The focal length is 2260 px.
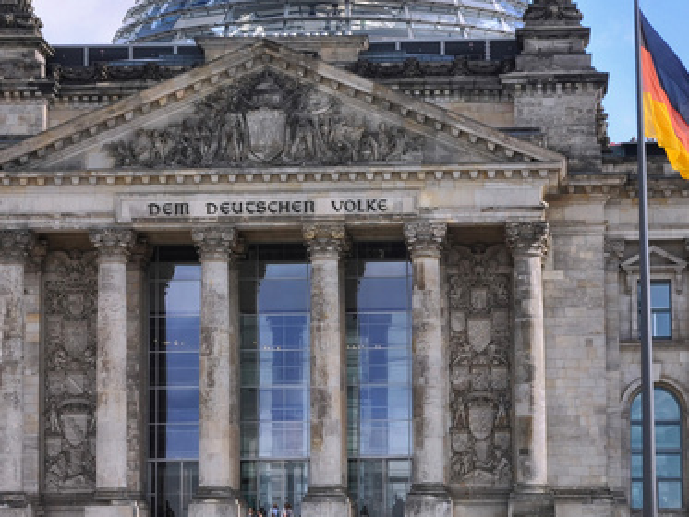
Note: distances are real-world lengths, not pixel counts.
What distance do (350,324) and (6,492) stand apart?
10.6 m

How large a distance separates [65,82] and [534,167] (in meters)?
13.6

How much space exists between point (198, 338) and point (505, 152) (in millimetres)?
10522

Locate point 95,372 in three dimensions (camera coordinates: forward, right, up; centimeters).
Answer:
(6108, -674, -307)

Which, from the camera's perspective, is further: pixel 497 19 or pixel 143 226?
pixel 497 19

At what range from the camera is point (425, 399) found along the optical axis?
192 ft

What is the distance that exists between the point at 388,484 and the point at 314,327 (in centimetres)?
587

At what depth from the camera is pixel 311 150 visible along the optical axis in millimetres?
59132

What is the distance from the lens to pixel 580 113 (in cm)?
6127

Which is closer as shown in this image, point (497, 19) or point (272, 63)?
point (272, 63)

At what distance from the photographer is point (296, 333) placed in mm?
62709

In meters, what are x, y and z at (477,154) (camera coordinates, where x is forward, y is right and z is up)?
(58.67, 3.44, 2.71)

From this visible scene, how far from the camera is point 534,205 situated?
193ft

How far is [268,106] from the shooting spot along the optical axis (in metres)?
59.4

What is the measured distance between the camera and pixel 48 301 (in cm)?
6200

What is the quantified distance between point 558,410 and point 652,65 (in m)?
17.7

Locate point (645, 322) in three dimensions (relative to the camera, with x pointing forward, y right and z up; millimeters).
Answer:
(42176, 5583, -1179)

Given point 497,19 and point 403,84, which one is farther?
point 497,19

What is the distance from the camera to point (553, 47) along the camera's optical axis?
61.3 meters

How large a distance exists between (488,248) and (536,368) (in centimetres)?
423

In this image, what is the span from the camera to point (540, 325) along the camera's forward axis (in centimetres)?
5941
